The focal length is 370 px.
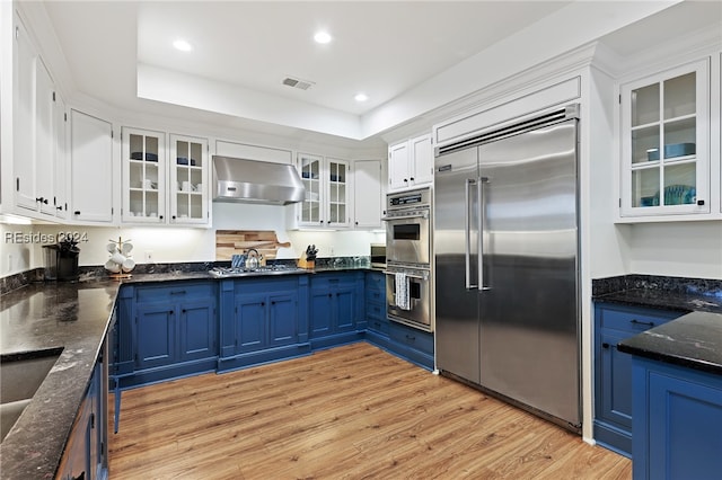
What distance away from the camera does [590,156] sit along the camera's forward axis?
2371mm

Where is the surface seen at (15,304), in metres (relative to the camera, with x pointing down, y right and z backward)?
(0.36, -1.91, -2.03)

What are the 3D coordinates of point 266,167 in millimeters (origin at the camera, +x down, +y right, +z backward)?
(-808, -1046, -4098)

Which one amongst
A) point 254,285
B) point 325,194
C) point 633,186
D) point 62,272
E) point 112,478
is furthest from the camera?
point 325,194

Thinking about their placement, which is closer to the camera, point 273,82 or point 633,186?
point 633,186

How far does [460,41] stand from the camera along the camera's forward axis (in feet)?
9.23

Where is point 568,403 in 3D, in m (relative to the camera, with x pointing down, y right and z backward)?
(1.09, 1.38, -2.45)

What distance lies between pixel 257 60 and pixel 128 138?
1.49 metres

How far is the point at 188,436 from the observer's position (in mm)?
2422

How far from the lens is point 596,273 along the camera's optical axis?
241 centimetres

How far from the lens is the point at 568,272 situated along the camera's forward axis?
2447mm

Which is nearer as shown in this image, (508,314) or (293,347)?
(508,314)

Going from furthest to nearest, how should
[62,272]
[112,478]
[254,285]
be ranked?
[254,285] > [62,272] > [112,478]

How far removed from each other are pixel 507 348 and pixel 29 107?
335 centimetres

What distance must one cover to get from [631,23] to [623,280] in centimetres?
165

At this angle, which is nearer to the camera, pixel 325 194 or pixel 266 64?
pixel 266 64

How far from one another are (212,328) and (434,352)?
2165 mm

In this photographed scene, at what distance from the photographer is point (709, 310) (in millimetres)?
1968

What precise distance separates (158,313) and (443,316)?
2.58m

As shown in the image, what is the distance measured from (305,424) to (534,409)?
166 cm

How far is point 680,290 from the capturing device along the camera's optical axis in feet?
8.16

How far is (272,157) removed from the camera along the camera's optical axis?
14.0 feet

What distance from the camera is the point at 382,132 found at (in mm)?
4094
